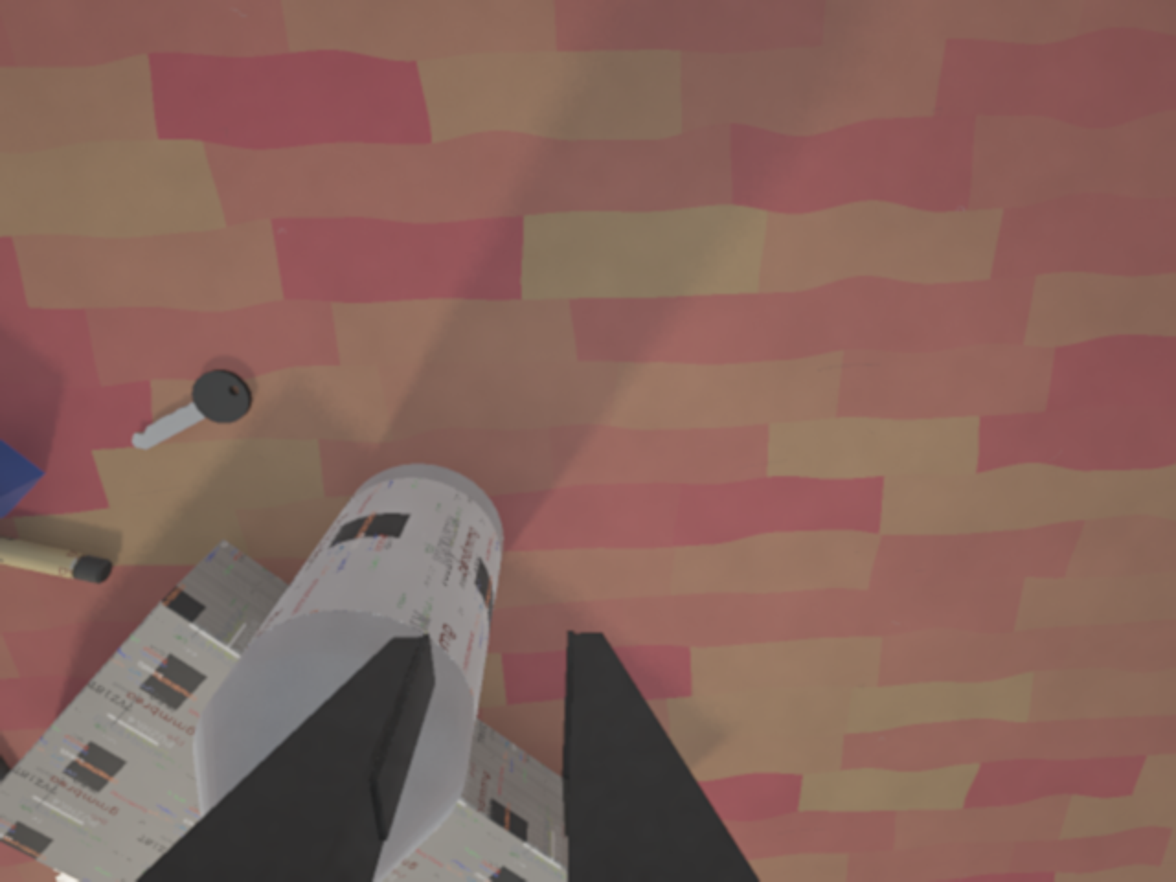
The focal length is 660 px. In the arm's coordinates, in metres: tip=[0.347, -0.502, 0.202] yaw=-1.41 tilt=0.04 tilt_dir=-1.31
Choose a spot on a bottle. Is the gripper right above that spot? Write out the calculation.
Bottle: at (346, 612)
Spot straight below the gripper: (531, 412)
Error right in the picture ≈ -0.045 m
Error up in the picture ≈ -0.021 m
Picture right, in the arm's axes = (cos(yaw), sin(yaw)) = (cos(-1.41), sin(-1.41)) = (0.160, -0.987)
Picture up, in the arm's axes = (-sin(yaw), cos(yaw)) = (0.987, 0.160)
Move = error right × picture right + error up × picture up = -0.045 × (0.160, -0.987) + (-0.021) × (0.987, 0.160) = (-0.028, 0.041) m
Goal = tip + move = (0.347, -0.502) + (-0.028, 0.041) = (0.319, -0.461) m
Length of the move = √((-0.028)² + 0.041²) = 0.050 m
Lined up (within 0.02 m)? 0.050 ≥ 0.02, so no
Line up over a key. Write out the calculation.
Key: at (206, 405)
Spot straight below the gripper: (531, 412)
Error right in the picture ≈ -0.124 m
Error up in the picture ≈ 0.008 m
Picture right, in the arm's axes = (cos(yaw), sin(yaw)) = (cos(-1.41), sin(-1.41)) = (0.160, -0.987)
Picture up, in the arm's axes = (-sin(yaw), cos(yaw)) = (0.987, 0.160)
Move = error right × picture right + error up × picture up = -0.124 × (0.160, -0.987) + 0.008 × (0.987, 0.160) = (-0.012, 0.124) m
Goal = tip + move = (0.347, -0.502) + (-0.012, 0.124) = (0.335, -0.378) m
Length of the move = √((-0.012)² + 0.124²) = 0.125 m
Lined up to begin with (within 0.02 m)? 0.125 ≥ 0.02, so no
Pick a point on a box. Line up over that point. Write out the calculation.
Box: at (142, 763)
Spot straight below the gripper: (531, 412)
Error right in the picture ≈ -0.155 m
Error up in the picture ≈ -0.123 m
Picture right, in the arm's axes = (cos(yaw), sin(yaw)) = (cos(-1.41), sin(-1.41)) = (0.160, -0.987)
Picture up, in the arm's axes = (-sin(yaw), cos(yaw)) = (0.987, 0.160)
Move = error right × picture right + error up × picture up = -0.155 × (0.160, -0.987) + (-0.123) × (0.987, 0.160) = (-0.146, 0.133) m
Goal = tip + move = (0.347, -0.502) + (-0.146, 0.133) = (0.201, -0.369) m
Length of the move = √((-0.146)² + 0.133²) = 0.197 m
Lined up to begin with (within 0.02 m)? 0.197 ≥ 0.02, so no
